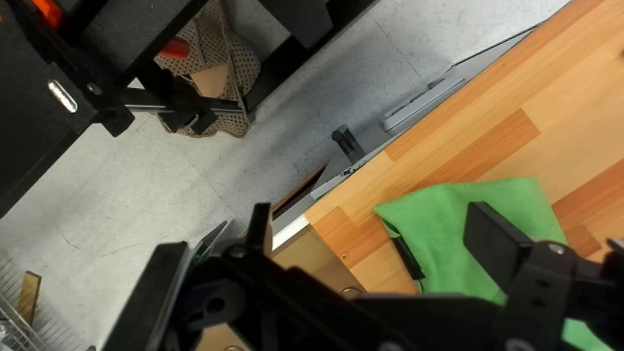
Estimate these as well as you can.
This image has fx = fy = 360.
Distance of pixel (x=301, y=241) relative to pixel (x=102, y=207), in centimeters? Just the number. Answer: 89.0
Distance of pixel (x=18, y=327) relative to pixel (x=584, y=74), in centimeters? Just the number. Answer: 161.6
Distance of pixel (x=103, y=137) relative to pixel (x=106, y=308), in centimeters? Just the number. Answer: 55.4
